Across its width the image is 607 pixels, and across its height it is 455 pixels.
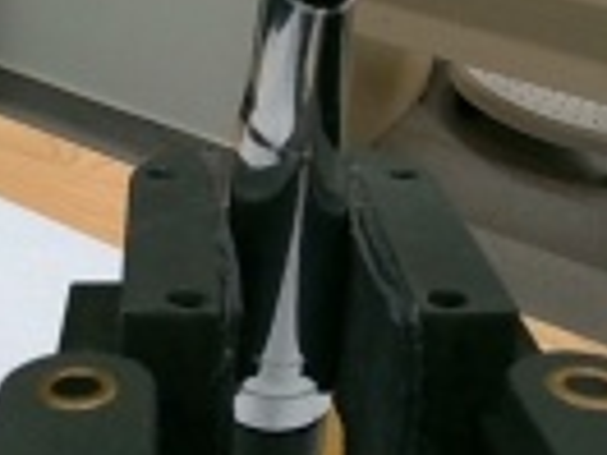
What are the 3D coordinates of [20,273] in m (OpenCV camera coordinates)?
(-0.119, 0.019, 0.412)

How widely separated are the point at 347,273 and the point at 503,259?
5.169 feet

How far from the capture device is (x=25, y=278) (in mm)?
408

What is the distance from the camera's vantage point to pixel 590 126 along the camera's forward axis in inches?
72.50

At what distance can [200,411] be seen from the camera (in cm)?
7.6

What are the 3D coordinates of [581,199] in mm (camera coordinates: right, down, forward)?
(483, -52, 1832)

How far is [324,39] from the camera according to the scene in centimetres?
7.8

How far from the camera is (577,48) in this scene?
1378 mm

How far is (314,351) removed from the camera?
94 millimetres

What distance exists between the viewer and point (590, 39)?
4.468 ft

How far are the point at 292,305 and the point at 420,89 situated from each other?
197.4cm

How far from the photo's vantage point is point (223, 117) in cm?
165.3

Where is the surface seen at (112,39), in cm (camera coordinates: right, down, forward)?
(-33.0, -32.5, 168.1)

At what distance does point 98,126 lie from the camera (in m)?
1.724

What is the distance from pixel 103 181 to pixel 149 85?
1.204 meters
